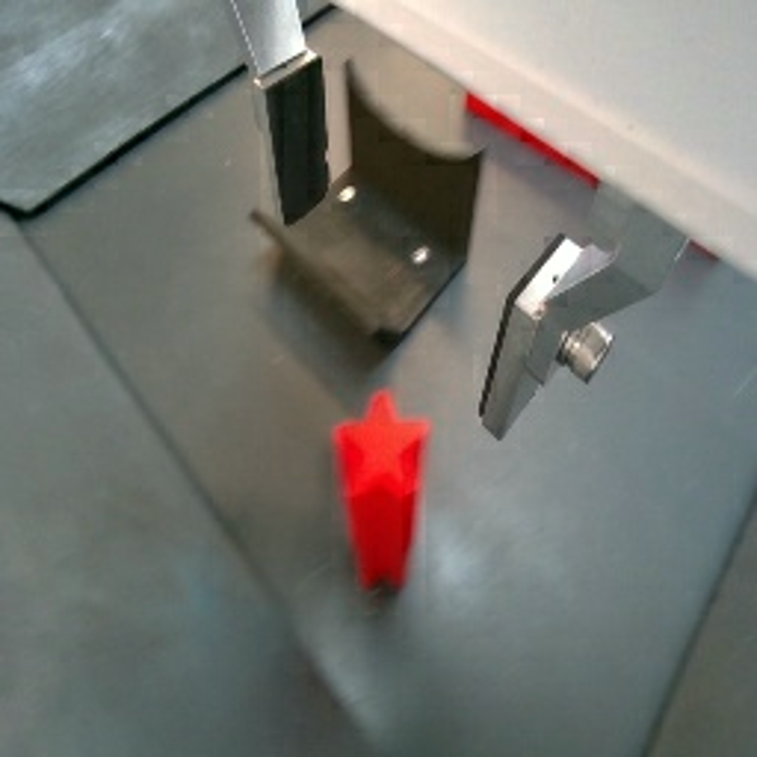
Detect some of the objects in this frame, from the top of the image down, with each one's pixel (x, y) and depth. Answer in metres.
red plastic part: [477, 107], 0.417 m
black curved metal bracket: [394, 229], 0.354 m
red plastic part: [379, 456], 0.173 m

